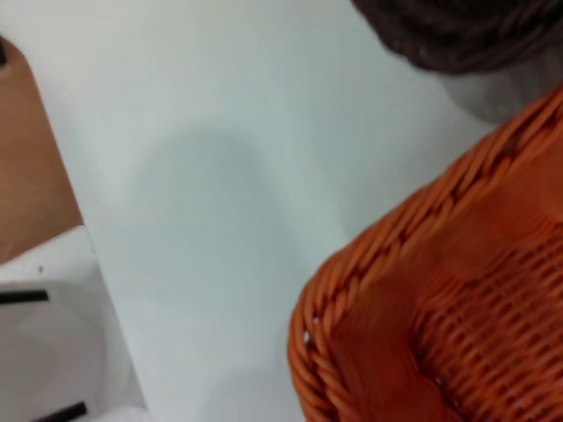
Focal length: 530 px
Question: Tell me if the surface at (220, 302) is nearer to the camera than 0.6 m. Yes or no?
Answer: Yes.

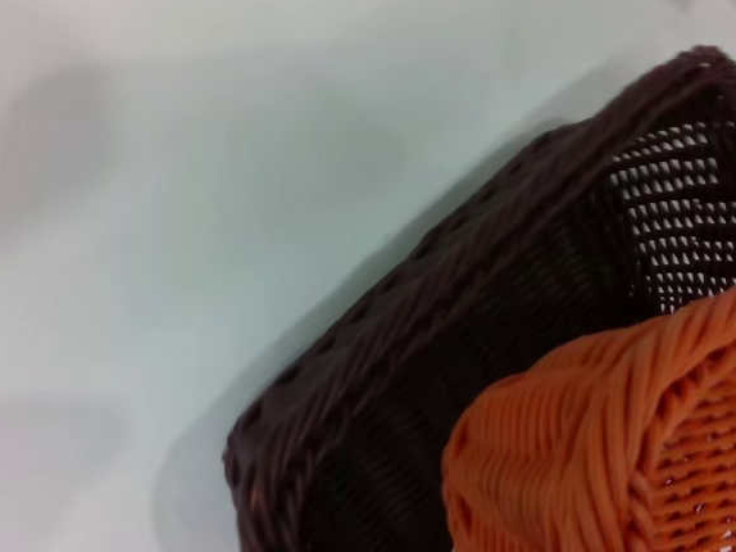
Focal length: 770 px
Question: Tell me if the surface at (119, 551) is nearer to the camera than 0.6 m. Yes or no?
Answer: Yes.

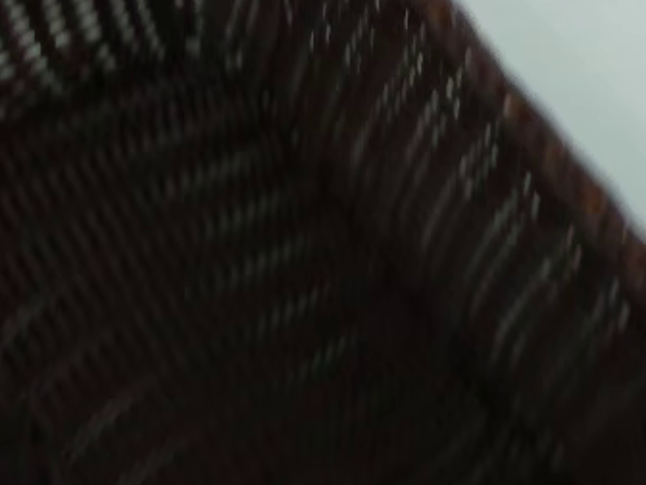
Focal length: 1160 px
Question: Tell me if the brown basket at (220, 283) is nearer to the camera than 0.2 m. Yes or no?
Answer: No.

